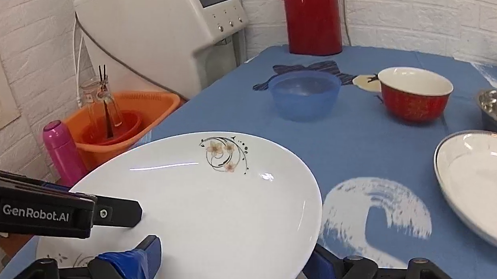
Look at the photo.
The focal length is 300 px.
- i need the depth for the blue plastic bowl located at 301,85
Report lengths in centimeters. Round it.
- 44 cm, roughly.
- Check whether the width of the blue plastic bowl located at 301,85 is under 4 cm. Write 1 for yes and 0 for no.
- 0
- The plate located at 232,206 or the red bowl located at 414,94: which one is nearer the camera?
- It's the plate.
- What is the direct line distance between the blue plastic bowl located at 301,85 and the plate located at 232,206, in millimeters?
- Estimated: 324 mm.
